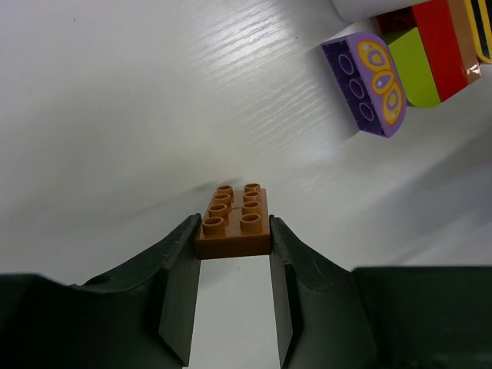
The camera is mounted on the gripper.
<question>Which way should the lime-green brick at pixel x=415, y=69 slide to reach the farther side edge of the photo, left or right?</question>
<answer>left</answer>
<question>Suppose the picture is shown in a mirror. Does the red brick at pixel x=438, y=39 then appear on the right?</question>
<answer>no</answer>
